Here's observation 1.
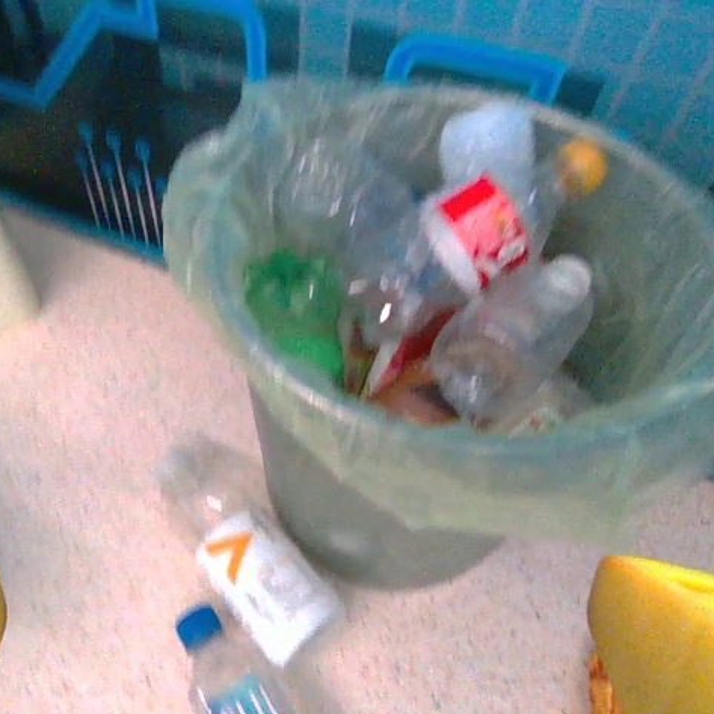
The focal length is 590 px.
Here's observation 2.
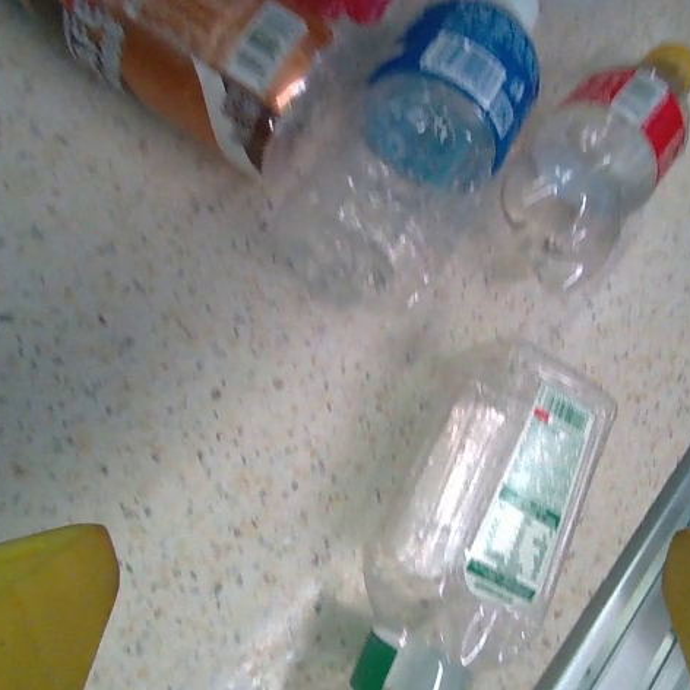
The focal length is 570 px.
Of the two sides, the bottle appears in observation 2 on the right.
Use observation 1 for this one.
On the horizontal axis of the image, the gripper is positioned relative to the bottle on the right.
